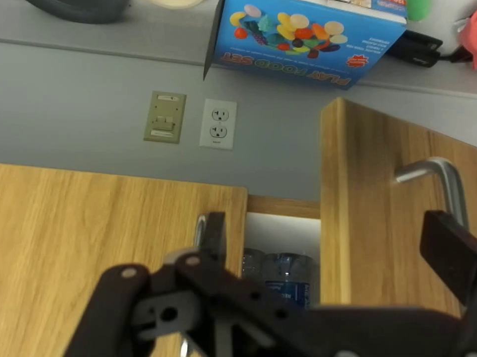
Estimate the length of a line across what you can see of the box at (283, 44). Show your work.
Real span: about 30.0 cm
Endpoints: (209, 44), (392, 44)
Span in pixels = 392 - 209 = 183 px
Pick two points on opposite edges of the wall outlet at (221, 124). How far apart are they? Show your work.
Real span: about 6.7 cm
Endpoints: (202, 122), (234, 126)
Span in pixels = sqrt((234 - 202)^2 + (126 - 122)^2) = 32 px
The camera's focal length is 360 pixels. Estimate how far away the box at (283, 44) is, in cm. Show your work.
Distance = focal length * real span / span in pixels = 360 * 30.0 / 183 = 59.0 cm
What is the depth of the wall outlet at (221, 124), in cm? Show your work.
Distance = focal length * real span / span in pixels = 360 * 6.7 / 32 = 75.4 cm
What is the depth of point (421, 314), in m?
0.094
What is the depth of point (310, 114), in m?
0.784
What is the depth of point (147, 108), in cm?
75.1
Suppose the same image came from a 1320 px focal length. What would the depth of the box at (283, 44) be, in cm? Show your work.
Distance = focal length * real span / span in pixels = 1320 * 30.0 / 183 = 216.4 cm
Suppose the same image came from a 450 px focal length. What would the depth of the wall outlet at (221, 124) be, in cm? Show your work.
Distance = focal length * real span / span in pixels = 450 * 6.7 / 32 = 94.2 cm
